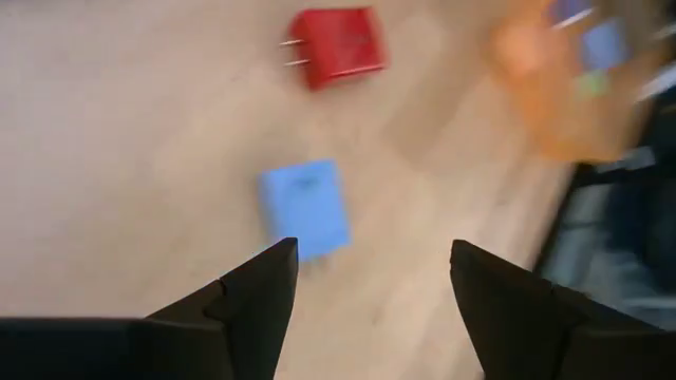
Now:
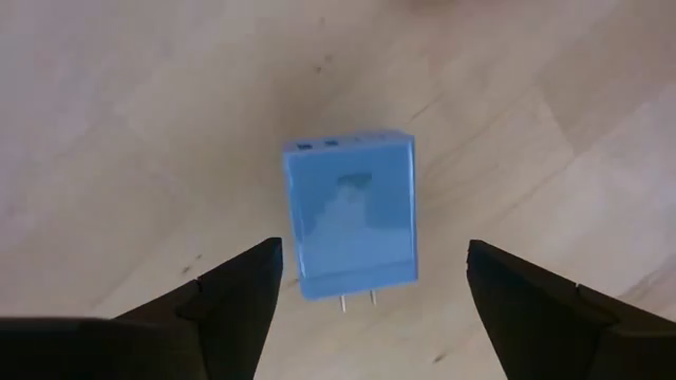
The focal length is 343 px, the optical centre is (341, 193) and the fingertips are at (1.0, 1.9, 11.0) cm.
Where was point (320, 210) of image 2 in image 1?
[292, 204]
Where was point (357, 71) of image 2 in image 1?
[289, 134]
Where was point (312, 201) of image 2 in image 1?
[286, 199]
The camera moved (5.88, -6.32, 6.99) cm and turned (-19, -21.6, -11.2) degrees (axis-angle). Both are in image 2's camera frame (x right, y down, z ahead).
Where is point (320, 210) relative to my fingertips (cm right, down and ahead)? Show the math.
Same point in image 1: (292, 204)
Lens distortion: small
With the camera's turn undone = (292, 204) rotated by (19, 21.6, 11.2) degrees = (435, 88)
Parallax in y = 88 - 210 = -122 px
Pixels from centre = 88 - 193 = -105 px
Depth = (focal length * move down - pixels from centre * move ahead) / parallax = (343 * (-6.32) - (-105) * 6.99) / (-122) = (-2167.76 - (-733.95)) / (-122) = -1433.81 / (-122) = 11.8 cm
Right of the camera = (x - centre x) * depth / focal length = (320 - 341) * 11.8 / 343 = -0.7 cm
Down from the camera = (y - centre y) * depth / focal length = (210 - 193) * 11.8 / 343 = 0.6 cm
From the fingertips = (right, down, depth) - fingertips = (-0.7, 0.6, 11.8) - (1.0, 1.9, 11.0) = (-1.7, -1.3, 0.8) cm
Between the fingers? maybe
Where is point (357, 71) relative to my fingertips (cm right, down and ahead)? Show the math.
Same point in image 1: (289, 134)
Lens distortion: small
With the camera's turn undone = (289, 134) rotated by (19, 21.6, 11.2) degrees = (449, 4)
Parallax in x = 449 - 357 = 92 px
Pixels from centre = 449 - 341 = 108 px
Depth = (focal length * move right - pixels from centre * move ahead) / parallax = (343 * 5.88 - 108 * 6.99) / 92 = (2016.84 - 754.92) / 92 = 1261.92 / 92 = 13.7 cm
Right of the camera = (x - centre x) * depth / focal length = (357 - 341) * 13.7 / 343 = 0.6 cm
Down from the camera = (y - centre y) * depth / focal length = (71 - 193) * 13.7 / 343 = -4.9 cm
From the fingertips = (right, down, depth) - fingertips = (0.6, -4.9, 13.7) - (1.0, 1.9, 11.0) = (-0.4, -6.8, 2.7) cm
Between the fingers? no
